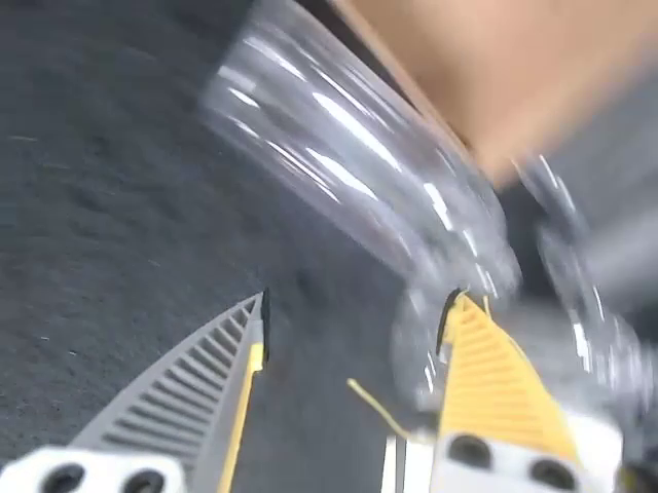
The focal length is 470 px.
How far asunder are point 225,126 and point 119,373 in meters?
0.12

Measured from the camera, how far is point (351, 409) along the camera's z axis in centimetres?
22.0

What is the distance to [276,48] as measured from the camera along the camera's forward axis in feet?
0.50

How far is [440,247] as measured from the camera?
18.4 cm

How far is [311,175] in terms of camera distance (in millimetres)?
171

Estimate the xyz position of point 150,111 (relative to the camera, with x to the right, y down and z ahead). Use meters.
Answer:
(-0.056, -0.043, 0.158)

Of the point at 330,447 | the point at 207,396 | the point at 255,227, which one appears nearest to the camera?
the point at 207,396

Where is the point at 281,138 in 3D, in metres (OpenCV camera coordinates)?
(-0.012, -0.036, 0.164)

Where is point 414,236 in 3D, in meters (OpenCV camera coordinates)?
(0.038, -0.001, 0.182)

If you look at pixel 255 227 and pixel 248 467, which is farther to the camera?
pixel 248 467

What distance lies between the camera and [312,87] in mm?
157

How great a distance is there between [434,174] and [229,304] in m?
0.10

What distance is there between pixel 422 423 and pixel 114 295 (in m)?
0.15

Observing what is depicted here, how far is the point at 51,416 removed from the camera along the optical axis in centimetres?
21.4

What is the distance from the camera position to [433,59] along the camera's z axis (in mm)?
153

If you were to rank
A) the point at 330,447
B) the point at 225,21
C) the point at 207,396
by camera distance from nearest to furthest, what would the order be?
the point at 207,396 → the point at 225,21 → the point at 330,447

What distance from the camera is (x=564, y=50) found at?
152 millimetres

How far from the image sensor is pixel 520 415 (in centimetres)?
8.6

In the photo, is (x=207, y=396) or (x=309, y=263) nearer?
(x=207, y=396)

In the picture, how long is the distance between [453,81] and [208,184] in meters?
0.09

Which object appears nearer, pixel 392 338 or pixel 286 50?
pixel 286 50

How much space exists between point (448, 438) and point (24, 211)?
164 mm

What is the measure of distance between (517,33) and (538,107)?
0.03 meters
